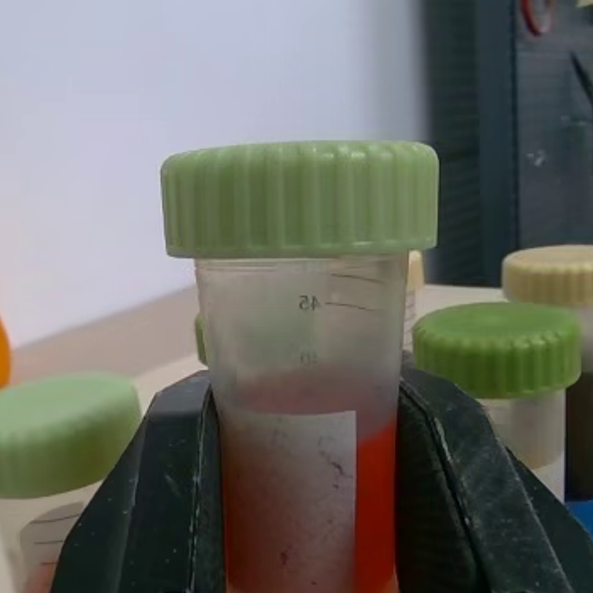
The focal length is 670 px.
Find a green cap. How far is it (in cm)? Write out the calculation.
Location: (306, 198)
Endpoints: (165, 202), (437, 197)
Apparent size = √((437 − 165)² + (202 − 197)²) = 272 px
True size ≈ 3.0 cm
Distance from the camera = focal length × true size / apparent size = 670 × 3.0 / 272 = 7.4 cm
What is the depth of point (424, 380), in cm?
8.7
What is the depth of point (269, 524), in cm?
8.0
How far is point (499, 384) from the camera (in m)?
0.136
